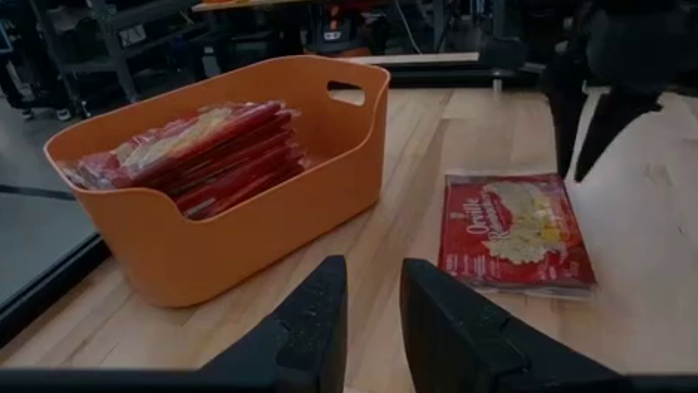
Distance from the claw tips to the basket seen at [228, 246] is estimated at 26.7 cm.
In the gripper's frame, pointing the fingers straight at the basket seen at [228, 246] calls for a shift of 9.1 cm to the left and 10.3 cm down.
